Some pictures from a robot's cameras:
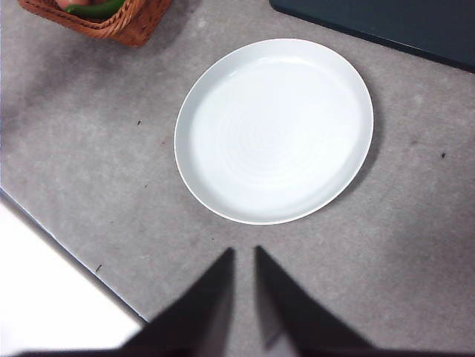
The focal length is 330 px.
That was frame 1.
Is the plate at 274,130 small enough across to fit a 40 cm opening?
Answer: Yes.
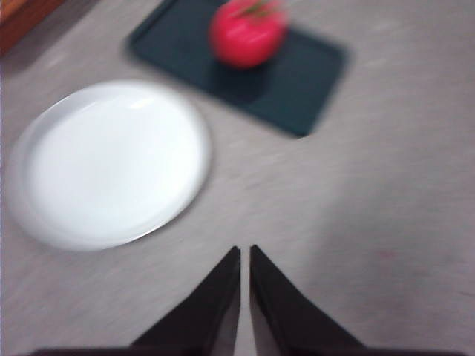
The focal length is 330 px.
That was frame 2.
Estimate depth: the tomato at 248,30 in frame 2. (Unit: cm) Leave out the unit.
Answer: 38.2
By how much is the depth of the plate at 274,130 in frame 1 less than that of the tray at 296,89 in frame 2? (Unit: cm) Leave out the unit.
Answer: 11.0
